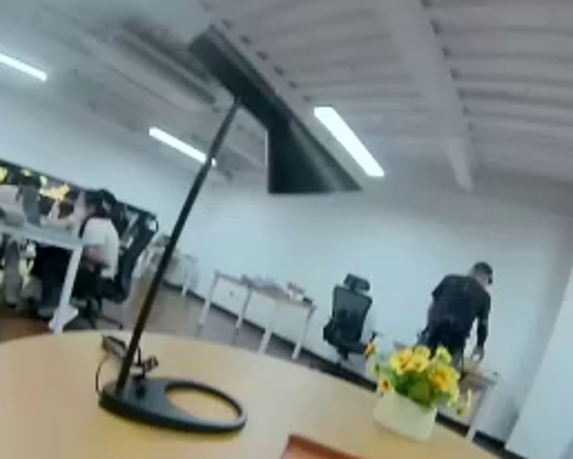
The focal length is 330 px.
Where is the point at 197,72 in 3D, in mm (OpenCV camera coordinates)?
(-947, -1722, 3559)

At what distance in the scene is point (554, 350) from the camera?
2.346 metres

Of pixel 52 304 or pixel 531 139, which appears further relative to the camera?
pixel 531 139

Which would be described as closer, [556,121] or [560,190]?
[556,121]

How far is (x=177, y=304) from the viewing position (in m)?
4.652

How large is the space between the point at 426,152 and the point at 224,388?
3738 mm

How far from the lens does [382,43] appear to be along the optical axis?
2451mm

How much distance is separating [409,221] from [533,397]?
2.262 m

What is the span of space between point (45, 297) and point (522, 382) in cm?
418.6

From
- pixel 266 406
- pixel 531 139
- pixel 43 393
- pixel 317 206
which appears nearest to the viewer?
pixel 43 393

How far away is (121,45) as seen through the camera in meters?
3.024

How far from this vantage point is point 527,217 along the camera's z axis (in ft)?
10.045

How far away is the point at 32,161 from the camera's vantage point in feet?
13.393

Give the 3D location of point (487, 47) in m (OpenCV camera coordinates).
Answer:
(1.325, -1.286, 2.032)

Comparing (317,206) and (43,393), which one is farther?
(317,206)

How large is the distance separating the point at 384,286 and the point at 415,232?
27.79 inches

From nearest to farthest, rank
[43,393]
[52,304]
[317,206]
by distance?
[43,393] < [52,304] < [317,206]

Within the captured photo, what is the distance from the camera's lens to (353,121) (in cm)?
369.8

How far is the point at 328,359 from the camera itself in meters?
3.722

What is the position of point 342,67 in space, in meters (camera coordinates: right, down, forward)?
(0.477, -1.433, 2.907)

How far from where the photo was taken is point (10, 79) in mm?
3671

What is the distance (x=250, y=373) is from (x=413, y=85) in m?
2.849

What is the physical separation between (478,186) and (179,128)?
157.18 inches
